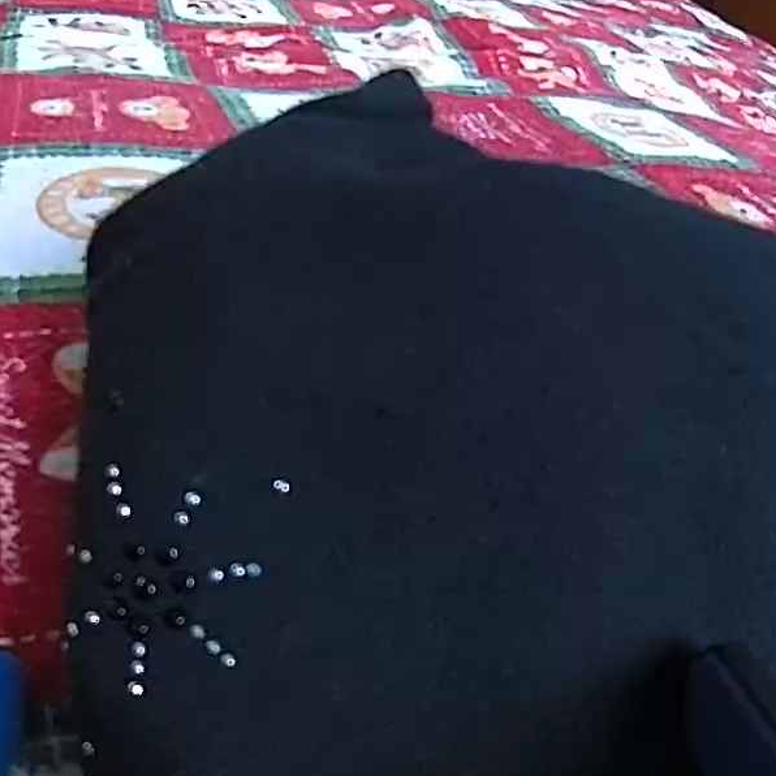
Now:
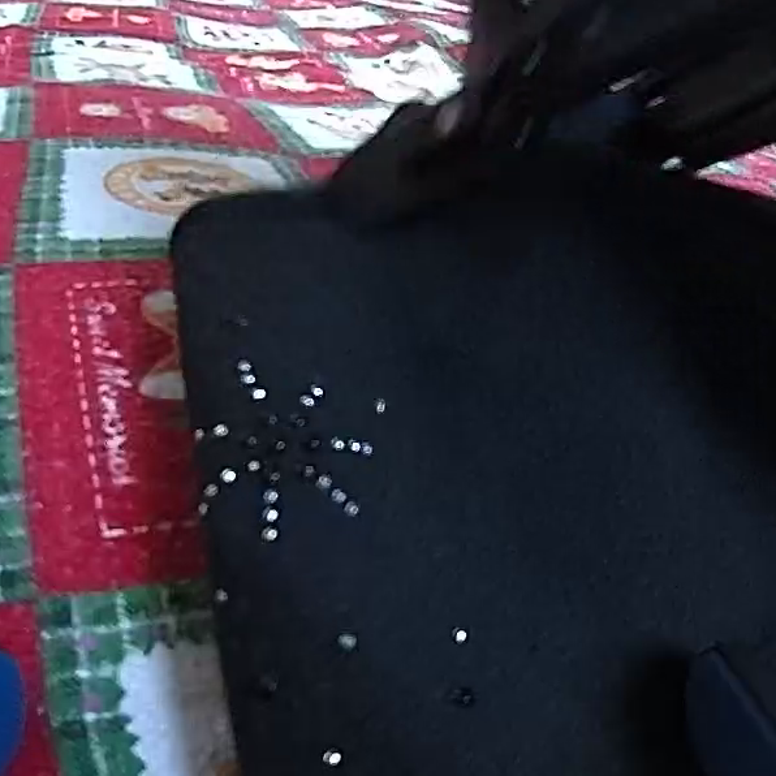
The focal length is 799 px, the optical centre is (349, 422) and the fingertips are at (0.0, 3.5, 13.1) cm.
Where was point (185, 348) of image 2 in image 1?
[84, 422]
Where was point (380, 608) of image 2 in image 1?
[260, 772]
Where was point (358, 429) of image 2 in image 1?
[246, 547]
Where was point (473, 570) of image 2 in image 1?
[379, 713]
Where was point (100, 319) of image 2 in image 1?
[8, 379]
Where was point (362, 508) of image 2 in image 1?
[243, 657]
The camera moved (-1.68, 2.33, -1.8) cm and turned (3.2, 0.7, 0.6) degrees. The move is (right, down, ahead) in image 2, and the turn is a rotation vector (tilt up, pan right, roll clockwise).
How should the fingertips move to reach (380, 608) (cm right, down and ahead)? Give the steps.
Same point in image 1: (260, 772)
Lens distortion: too large to triangulate
Depth ≈ 11.1 cm
Right of the camera = (x - centre x) * depth / focal length = (380 - 349) * 11.1 / 799 = 0.4 cm
Down from the camera = (y - centre y) * depth / focal length = (608 - 422) * 11.1 / 799 = 2.6 cm
Offset = (right, down, depth) - fingertips = (0.4, 2.6, 11.1) - (0.0, 3.5, 13.1) = (0.4, -0.9, -2.0) cm
If I closed now, would that point be between the fingertips? maybe
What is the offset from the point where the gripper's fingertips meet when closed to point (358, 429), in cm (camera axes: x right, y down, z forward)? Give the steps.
Same point in image 1: (246, 547)
Lens distortion: small
With the camera's turn undone = (246, 547) rotated by (-3.2, -0.7, -0.6) degrees = (236, 595)
Disparity in y = 595 - 429 = 166 px
Pixels from centre = 595 - 422 = 173 px
Depth = (focal length * move down - pixels from centre * move ahead) / disparity = (799 * 2.33 - 173 * (-1.8)) / 166 = (1861.67 - (-311.4)) / 166 = 2173.07 / 166 = 13.1 cm
Right of the camera = (x - centre x) * depth / focal length = (358 - 349) * 13.1 / 799 = 0.1 cm
Down from the camera = (y - centre y) * depth / focal length = (429 - 422) * 13.1 / 799 = 0.1 cm
Offset = (right, down, depth) - fingertips = (0.1, 0.1, 13.1) - (0.0, 3.5, 13.1) = (0.1, -3.4, 0.0) cm
If I closed now, would that point be between the fingertips? no
